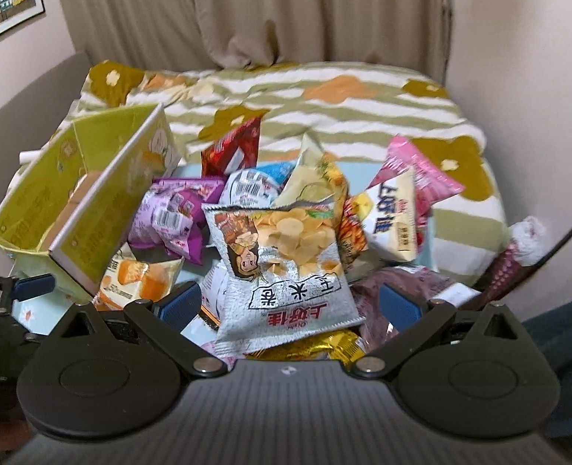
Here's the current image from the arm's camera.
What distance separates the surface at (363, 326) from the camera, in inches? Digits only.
8.7

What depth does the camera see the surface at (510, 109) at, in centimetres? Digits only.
63.4

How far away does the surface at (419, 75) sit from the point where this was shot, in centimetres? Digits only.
102.9

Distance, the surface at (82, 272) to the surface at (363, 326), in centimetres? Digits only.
31.0

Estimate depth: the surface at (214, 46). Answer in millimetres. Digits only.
1104

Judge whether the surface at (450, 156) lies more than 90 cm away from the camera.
No

